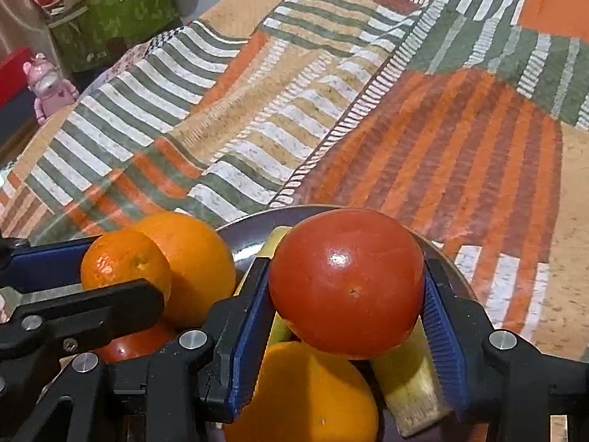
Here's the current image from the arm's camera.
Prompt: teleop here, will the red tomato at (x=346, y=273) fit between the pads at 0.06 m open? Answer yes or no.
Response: yes

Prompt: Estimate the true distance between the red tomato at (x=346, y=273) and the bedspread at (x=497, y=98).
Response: 0.268 m

